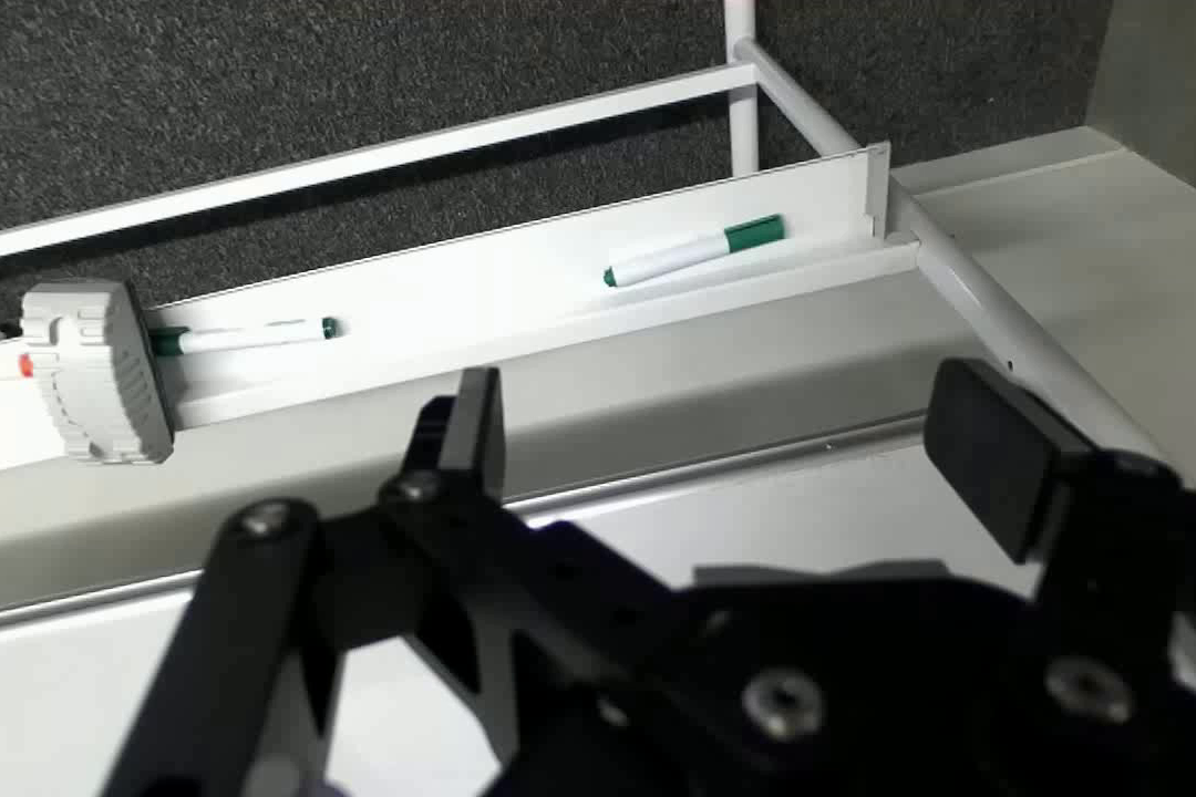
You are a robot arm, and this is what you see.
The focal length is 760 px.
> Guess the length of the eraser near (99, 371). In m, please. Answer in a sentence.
The overall length of the eraser near (99, 371) works out to 0.148 m.
